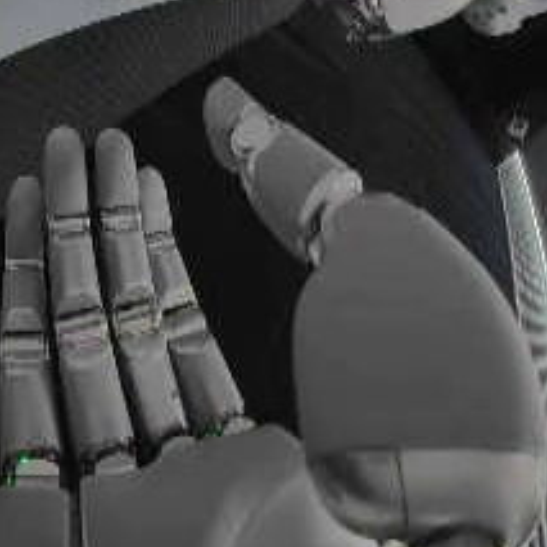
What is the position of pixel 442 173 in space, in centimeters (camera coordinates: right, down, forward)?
(85.6, -38.7, 158.3)

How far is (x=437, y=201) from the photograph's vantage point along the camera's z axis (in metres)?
1.461

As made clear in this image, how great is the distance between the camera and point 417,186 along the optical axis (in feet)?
4.574

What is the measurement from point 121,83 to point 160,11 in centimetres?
6.5

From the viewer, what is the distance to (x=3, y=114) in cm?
15.9

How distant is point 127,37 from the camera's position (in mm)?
226

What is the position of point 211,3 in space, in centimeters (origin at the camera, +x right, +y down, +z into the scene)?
(-6.4, -22.8, 31.4)

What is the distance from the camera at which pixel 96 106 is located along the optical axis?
26.0cm

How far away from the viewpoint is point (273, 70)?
1086 mm

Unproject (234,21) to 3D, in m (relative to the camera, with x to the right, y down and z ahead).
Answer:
(-0.051, -0.274, 0.414)

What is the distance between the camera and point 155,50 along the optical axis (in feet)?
0.937

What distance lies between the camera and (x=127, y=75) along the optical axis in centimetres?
27.1

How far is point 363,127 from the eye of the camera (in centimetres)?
129.2
